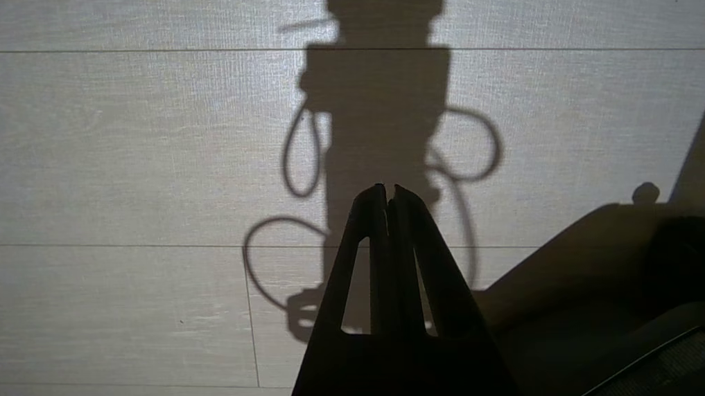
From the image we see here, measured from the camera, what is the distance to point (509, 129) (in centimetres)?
43.3

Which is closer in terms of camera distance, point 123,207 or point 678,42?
point 678,42

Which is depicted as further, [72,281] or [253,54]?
[72,281]

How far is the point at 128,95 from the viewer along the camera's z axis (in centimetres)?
42.6

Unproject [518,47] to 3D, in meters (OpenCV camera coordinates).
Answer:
(0.146, -0.133, 0.407)

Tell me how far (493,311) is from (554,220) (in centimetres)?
12.2

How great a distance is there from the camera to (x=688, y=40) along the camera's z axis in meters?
0.403

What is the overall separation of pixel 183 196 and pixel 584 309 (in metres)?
0.443

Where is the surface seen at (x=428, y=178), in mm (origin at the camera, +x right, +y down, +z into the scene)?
(75, -19, 452)

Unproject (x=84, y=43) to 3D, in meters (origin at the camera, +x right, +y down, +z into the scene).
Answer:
(-0.242, -0.139, 0.410)

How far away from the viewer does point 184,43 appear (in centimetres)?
40.9

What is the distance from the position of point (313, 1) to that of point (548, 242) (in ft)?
1.087

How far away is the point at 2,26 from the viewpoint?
1.333ft

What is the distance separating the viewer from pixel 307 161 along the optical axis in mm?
446

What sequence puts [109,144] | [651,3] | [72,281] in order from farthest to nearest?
[72,281], [109,144], [651,3]

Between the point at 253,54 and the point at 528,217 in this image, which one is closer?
the point at 253,54

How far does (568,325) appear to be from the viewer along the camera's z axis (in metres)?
0.466

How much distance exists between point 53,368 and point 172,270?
227 mm

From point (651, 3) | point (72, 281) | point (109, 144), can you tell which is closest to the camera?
point (651, 3)

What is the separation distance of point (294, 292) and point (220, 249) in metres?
0.093

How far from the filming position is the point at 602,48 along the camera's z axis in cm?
40.6

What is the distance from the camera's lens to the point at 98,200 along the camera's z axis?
0.464m

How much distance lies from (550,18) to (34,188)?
0.524 m
